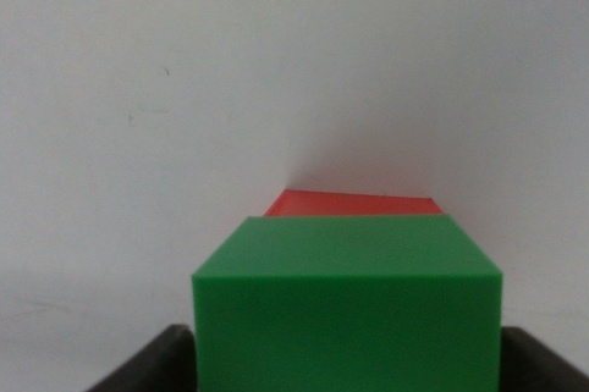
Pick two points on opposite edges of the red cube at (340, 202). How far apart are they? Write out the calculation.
Actual span ≈ 5.2 cm
Edges: (272, 203), (433, 201)
Span in the image = √((433 − 272)² + (203 − 201)²) = 161 px
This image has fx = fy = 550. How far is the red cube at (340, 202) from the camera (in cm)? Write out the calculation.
Distance = focal length × actual span / span in the image = 550 × 5.2 / 161 = 17.8 cm
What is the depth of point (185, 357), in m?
0.108
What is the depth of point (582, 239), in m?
0.180
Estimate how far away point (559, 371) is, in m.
0.095
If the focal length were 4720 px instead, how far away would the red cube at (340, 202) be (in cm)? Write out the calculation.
Distance = focal length × actual span / span in the image = 4720 × 5.2 / 161 = 152.4 cm
